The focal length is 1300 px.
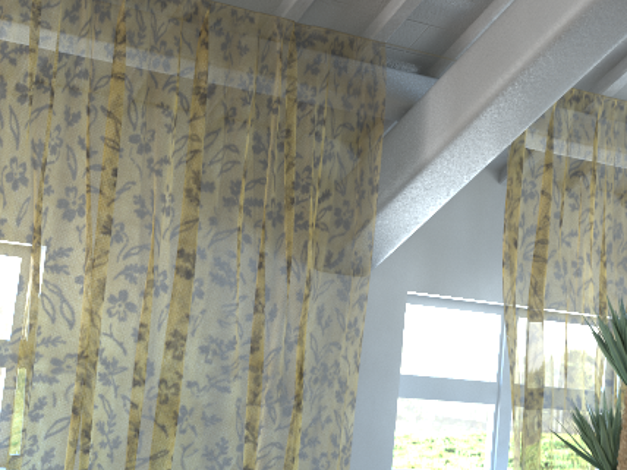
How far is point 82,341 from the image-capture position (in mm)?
13786

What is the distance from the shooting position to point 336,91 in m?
10.9

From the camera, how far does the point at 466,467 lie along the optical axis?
6.77 meters

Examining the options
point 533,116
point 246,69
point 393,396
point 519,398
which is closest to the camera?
point 533,116

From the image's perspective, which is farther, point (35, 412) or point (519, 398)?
point (519, 398)

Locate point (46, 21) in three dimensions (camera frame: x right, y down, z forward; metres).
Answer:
(-2.09, -1.68, 10.30)

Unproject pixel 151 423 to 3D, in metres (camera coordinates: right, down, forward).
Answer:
(-1.21, 1.41, 10.03)

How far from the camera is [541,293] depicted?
16526 mm

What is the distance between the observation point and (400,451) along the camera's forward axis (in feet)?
21.6

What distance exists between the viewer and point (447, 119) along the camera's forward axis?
5345 mm

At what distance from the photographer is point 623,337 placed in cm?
476

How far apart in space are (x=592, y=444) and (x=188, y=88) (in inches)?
267

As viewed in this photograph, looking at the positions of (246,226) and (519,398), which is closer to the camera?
(246,226)

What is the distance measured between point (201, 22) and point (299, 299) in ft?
7.88

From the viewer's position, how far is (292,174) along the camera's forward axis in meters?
15.3

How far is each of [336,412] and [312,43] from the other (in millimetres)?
3112

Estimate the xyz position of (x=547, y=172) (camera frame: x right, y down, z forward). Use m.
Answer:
(2.98, -0.80, 16.40)

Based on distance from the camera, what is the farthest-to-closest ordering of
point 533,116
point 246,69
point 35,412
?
point 246,69 → point 35,412 → point 533,116

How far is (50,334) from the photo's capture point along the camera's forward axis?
10.2 meters

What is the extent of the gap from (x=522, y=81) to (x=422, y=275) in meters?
1.71

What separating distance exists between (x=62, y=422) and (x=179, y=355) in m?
4.35

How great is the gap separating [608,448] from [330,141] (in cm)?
667

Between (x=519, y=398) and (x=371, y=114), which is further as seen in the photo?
(x=519, y=398)
